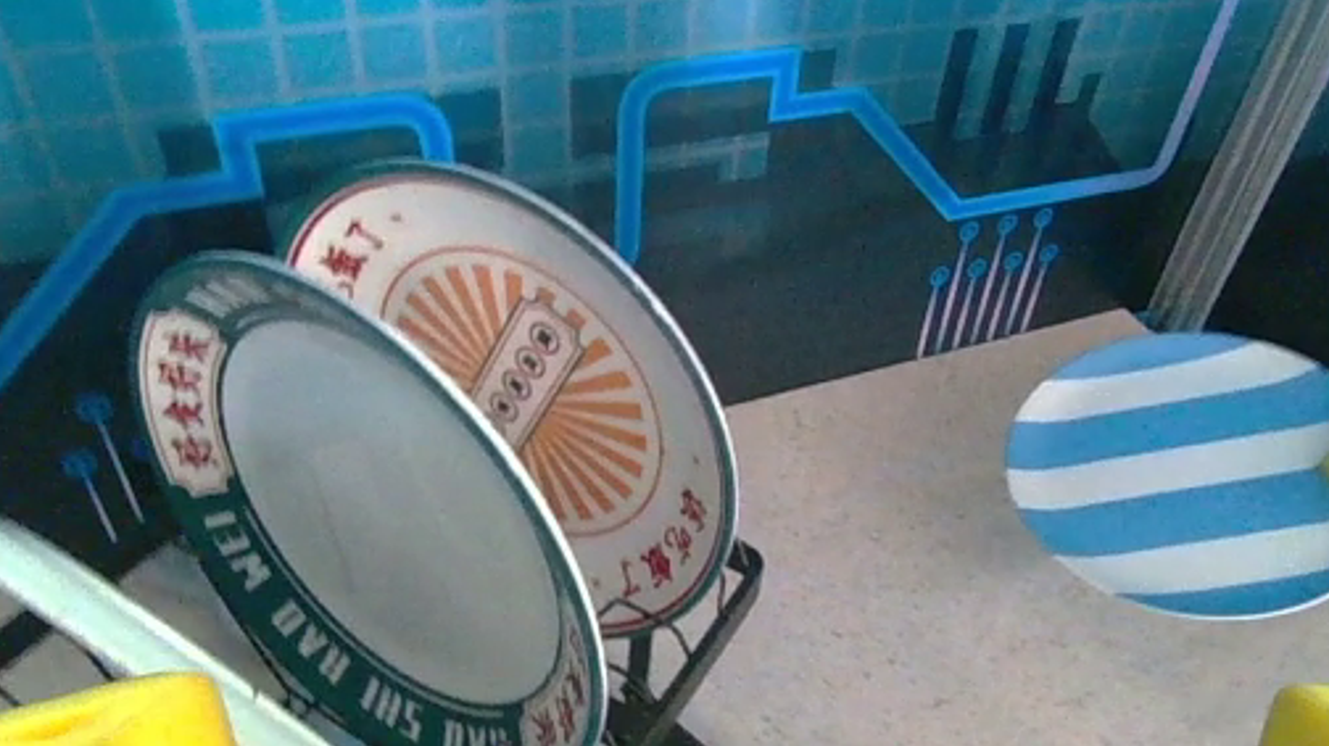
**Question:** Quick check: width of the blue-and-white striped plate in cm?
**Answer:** 16.5

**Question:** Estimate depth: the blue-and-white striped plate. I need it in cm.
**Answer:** 57.8

